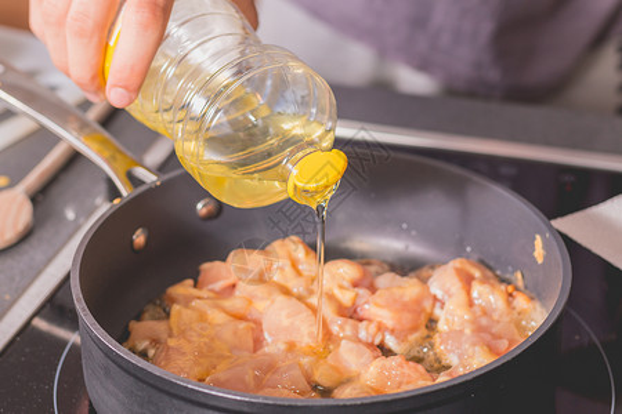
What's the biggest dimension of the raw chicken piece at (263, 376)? Around 5.3 centimeters, longest side.
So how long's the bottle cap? 3.5 centimeters end to end.
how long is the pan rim I'd say 21.6 centimeters.
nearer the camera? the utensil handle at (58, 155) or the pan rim the pan rim
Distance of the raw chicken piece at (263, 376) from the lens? I'd say 54.7 centimeters.
